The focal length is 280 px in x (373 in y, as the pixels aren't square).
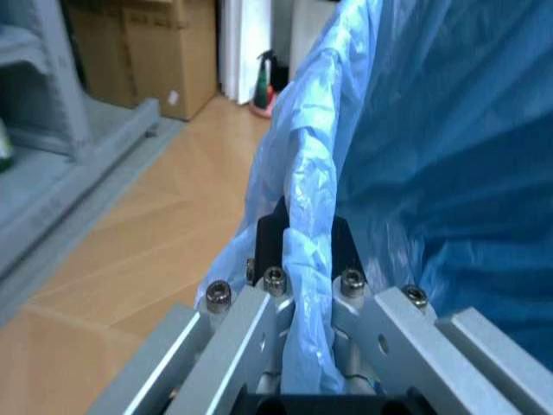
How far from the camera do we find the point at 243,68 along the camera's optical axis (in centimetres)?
137.3

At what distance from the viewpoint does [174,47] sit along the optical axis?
112.5cm

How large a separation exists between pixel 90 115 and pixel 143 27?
0.373 meters

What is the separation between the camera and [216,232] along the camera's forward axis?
80.8 centimetres

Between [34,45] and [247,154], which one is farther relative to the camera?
[247,154]

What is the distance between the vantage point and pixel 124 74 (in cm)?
121.6

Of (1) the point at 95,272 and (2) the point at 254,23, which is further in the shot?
(2) the point at 254,23

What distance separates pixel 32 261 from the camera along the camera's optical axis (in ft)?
2.212

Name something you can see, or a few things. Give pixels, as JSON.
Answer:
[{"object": "bag", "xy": [432, 129]}]

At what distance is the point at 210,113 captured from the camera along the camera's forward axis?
134.1 cm

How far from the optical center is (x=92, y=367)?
1.740 feet

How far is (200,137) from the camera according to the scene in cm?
118.1

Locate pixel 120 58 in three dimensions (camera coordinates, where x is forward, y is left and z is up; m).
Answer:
(1.190, 0.664, 0.480)

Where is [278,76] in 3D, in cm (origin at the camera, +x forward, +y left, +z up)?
(167.6, -2.2, 59.0)

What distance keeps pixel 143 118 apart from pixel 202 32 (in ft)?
1.372

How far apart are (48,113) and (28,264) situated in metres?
0.325

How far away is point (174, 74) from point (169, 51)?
0.069 metres

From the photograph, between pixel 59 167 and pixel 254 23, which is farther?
pixel 254 23
